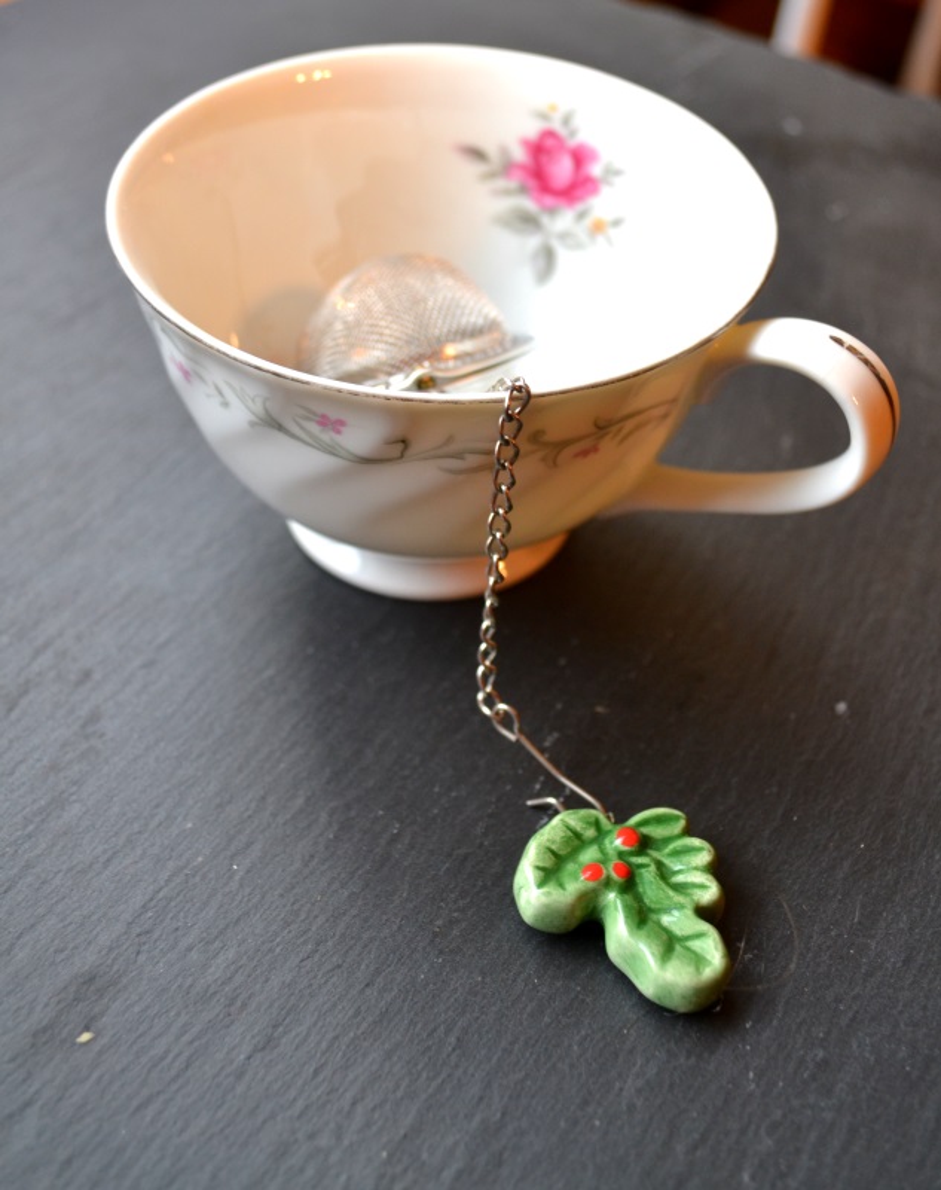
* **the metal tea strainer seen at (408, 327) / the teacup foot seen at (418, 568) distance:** 40 mm.
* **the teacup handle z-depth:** 287 mm.
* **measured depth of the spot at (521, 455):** 263 mm.
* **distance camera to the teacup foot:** 298 mm.
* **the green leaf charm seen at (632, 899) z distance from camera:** 255 mm.
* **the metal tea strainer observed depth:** 308 mm.
